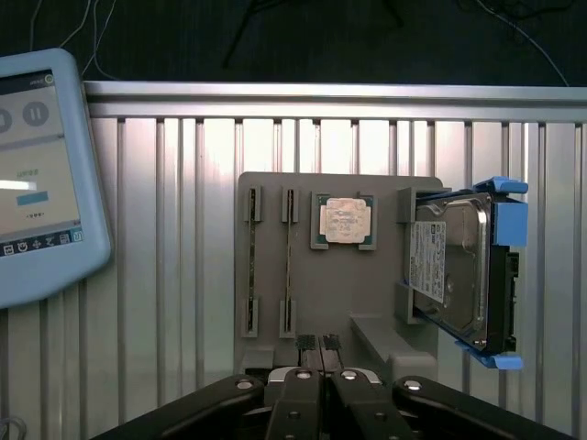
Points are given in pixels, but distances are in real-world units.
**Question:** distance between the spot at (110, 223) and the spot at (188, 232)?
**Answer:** 7.9cm

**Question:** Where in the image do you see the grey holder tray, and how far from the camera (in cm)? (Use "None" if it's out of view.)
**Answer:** (385, 321), 36.2cm

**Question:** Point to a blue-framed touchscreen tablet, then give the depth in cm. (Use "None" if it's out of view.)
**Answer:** (37, 175), 33.3cm

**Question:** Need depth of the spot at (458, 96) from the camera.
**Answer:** 37.5cm

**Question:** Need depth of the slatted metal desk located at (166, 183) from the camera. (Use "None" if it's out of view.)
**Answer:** 36.7cm

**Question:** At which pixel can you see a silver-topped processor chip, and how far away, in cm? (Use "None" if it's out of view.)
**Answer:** (346, 221), 35.0cm

